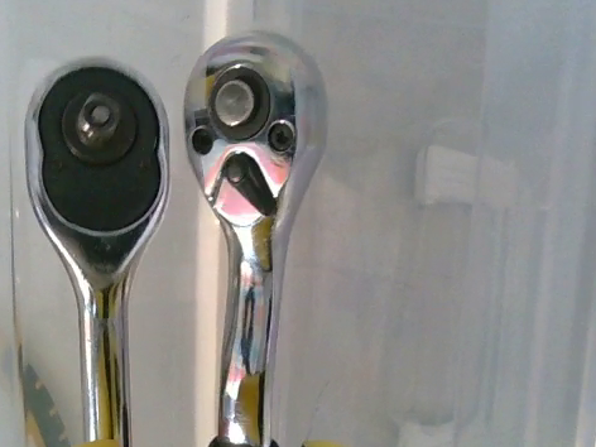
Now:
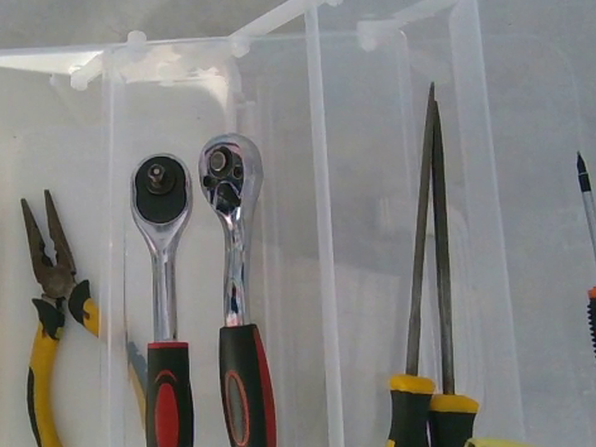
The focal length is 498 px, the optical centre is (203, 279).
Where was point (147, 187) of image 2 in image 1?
[67, 142]
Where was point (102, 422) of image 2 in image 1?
out of view
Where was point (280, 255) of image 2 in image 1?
hidden
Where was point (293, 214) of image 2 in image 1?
hidden
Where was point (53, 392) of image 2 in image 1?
out of view
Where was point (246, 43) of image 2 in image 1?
out of view
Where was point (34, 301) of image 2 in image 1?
out of view
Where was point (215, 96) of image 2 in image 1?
out of view
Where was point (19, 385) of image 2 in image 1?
out of view
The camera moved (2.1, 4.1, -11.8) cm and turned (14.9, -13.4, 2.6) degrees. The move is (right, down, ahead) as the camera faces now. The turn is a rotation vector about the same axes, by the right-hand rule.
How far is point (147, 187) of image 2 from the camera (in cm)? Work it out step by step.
Same point in image 1: (67, 142)
Lens distortion: small
Without the rotation = (67, 142) rotated by (-14.9, 13.4, -2.6) degrees = (187, 281)
Disparity in y = 281 - 187 = 94 px
Pixels from centre = 281 - 279 = 2 px
Depth = (focal length × move down - pixels from centre × move ahead) / disparity = (498 × 4.1 - 2 × (-11.8)) / 94 = (2041.8 - (-23.6)) / 94 = 2065.4 / 94 = 22.0 cm
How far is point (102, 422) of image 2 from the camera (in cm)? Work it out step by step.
Same point in image 1: out of view, so can't triangulate
Depth by eye ≈ 28.8 cm
